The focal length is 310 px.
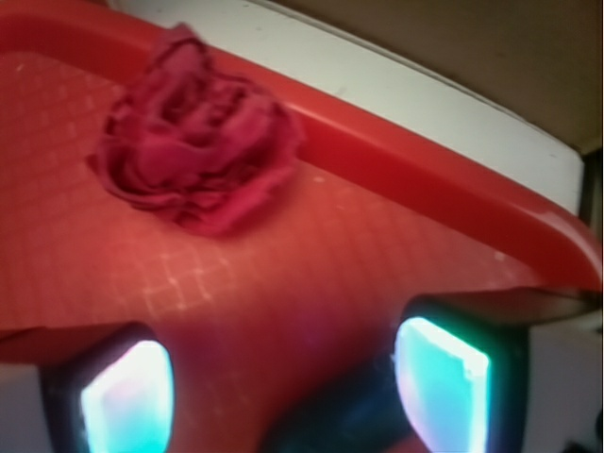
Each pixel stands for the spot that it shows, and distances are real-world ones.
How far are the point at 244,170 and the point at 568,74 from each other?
5.02 inches

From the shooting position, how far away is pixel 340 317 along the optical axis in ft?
0.328

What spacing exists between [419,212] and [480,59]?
0.068 meters

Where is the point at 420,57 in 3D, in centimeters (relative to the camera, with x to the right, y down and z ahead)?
(5.6, -7.3, 12.6)

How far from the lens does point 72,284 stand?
0.093 metres

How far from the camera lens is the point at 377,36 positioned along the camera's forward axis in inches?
4.92

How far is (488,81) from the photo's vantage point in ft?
0.404

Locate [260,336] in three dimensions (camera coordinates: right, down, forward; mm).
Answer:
(-8, 33, 96)

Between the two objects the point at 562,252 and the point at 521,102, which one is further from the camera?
the point at 521,102

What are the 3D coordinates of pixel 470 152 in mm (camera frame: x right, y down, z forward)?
(76, -33, 125)

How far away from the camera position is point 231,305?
0.097 m

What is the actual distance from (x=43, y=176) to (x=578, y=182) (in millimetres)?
216

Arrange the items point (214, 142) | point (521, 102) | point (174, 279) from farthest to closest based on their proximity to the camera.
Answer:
point (521, 102), point (174, 279), point (214, 142)

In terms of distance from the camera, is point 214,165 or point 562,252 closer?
point 214,165

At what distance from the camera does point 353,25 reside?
12.5 centimetres

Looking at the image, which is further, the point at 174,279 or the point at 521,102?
the point at 521,102

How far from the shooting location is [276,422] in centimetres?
9.0

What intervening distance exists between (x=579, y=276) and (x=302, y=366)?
10.1cm

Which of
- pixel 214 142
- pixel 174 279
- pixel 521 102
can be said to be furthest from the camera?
pixel 521 102

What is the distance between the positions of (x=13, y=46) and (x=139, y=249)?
0.097m

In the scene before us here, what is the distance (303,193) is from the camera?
0.351 feet

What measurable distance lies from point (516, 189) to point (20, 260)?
0.528ft

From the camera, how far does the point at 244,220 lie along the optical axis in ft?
0.338
